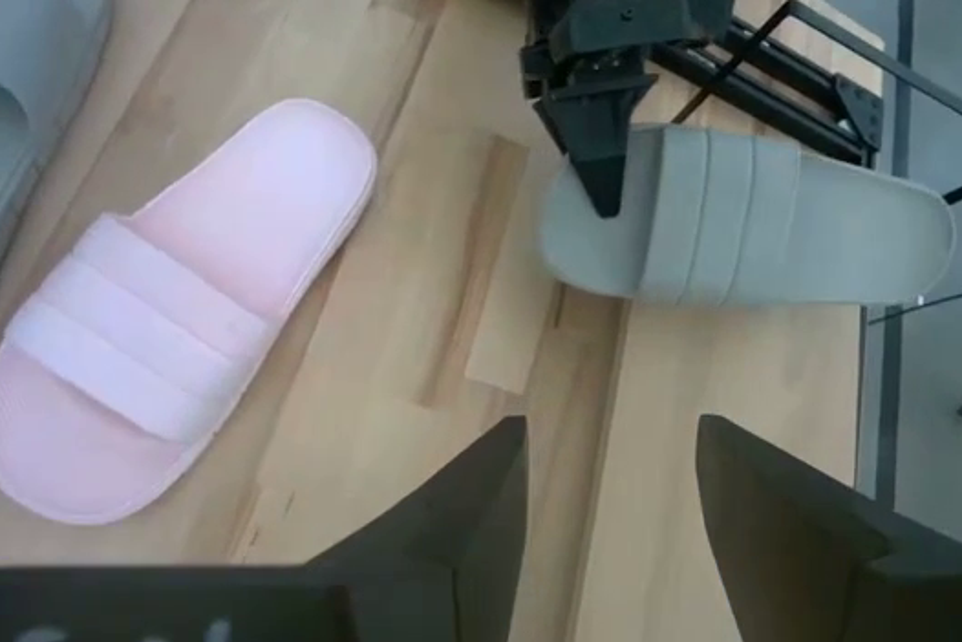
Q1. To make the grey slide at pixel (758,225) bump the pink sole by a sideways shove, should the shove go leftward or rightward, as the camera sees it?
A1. leftward

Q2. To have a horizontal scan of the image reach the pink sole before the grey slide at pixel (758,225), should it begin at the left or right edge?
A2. left

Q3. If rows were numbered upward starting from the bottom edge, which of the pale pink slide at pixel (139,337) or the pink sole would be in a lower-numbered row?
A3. the pale pink slide

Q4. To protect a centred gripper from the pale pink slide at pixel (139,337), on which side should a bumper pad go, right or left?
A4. left

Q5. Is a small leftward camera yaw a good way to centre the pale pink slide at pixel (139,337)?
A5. yes

